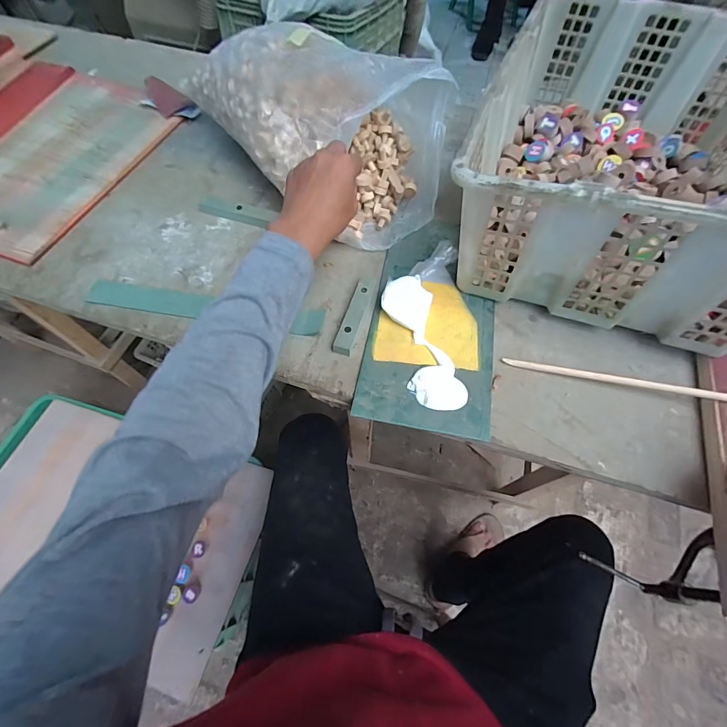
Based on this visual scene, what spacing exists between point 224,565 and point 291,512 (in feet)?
0.965

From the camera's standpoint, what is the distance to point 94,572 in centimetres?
19.5

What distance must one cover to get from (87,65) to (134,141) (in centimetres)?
27.9

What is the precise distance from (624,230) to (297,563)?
58.5 cm

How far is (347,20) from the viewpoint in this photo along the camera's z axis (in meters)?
0.950

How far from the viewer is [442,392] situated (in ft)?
1.284

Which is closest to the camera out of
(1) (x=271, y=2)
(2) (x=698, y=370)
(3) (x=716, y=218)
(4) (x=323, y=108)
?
(3) (x=716, y=218)

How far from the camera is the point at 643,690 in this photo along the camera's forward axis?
0.878 metres

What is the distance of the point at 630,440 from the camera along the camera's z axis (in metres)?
0.380

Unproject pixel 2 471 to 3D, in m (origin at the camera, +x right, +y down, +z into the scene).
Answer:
(-0.819, 0.246, 0.829)

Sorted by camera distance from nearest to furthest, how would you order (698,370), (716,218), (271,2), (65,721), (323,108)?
(65,721)
(716,218)
(698,370)
(323,108)
(271,2)

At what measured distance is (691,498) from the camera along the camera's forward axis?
35.7 cm

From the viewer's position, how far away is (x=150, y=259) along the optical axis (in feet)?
1.594

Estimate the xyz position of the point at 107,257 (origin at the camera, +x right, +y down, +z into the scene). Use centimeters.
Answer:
(-34.3, -14.2, 49.0)

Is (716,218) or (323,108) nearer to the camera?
(716,218)

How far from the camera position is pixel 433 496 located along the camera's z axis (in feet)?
3.559

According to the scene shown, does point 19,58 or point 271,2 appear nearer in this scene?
point 19,58

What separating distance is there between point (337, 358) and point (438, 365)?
4.57 inches

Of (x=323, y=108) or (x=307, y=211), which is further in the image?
(x=323, y=108)

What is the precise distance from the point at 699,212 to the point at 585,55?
0.453 meters

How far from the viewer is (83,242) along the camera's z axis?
50.0cm

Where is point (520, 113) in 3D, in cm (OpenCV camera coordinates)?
(23.0, -36.7, 53.6)

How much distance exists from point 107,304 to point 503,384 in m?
0.488
